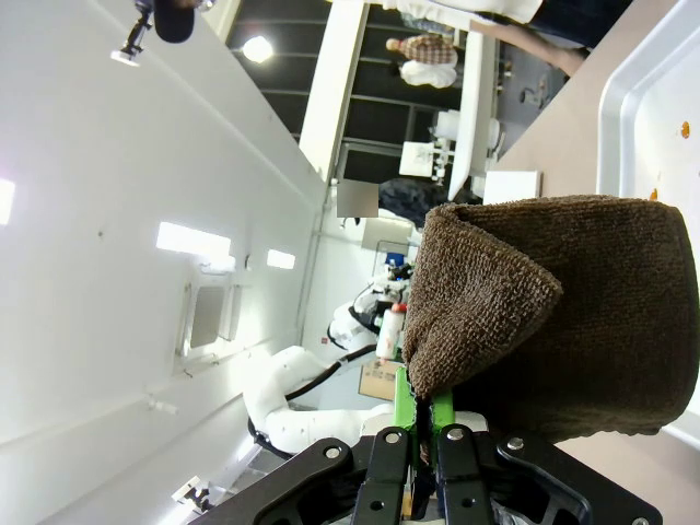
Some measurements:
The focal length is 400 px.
### Determine whether pixel [559, 408] is positioned at a distance of less than 0.24 feet from the camera.
No

### From where this photo was taken, how far away is pixel [94, 279] (feet)? Roughly is fine. Tell me briefly.
The z-distance from the camera to pixel [94, 279] is 6 feet.

### how far apart pixel [135, 453] and pixel [559, 408]
Measure in feet. Roughly is fine. Tell me briefly.
The 3D distance between pixel [135, 453] and pixel [559, 408] comes to 10 feet.

### How far is pixel [141, 412] located from pixel [471, 121] (feet)? Roughly is fine. Tell me briefly.
From pixel [141, 412] to pixel [471, 121] it is 9 feet.

### I'd like the distance from the camera to pixel [141, 412]. Measure in feet. Roughly is fine. Tell me briefly.
Pixel [141, 412] sits 8 feet from the camera.

### please estimate depth for pixel [471, 121]
Measure in feet. Roughly is fine. Tell me briefly.
The distance from the camera to pixel [471, 121] is 6 feet.

### Say the depth of pixel [132, 245]. Measure in feet. Roughly is fine. Tell me briefly.
Pixel [132, 245] appears at a camera distance of 7 feet.

### Estimate the distance from the camera to pixel [135, 453]. Measure in feet. Roughly is fine. Tell me briefly.
The range from the camera to pixel [135, 453] is 8 feet.

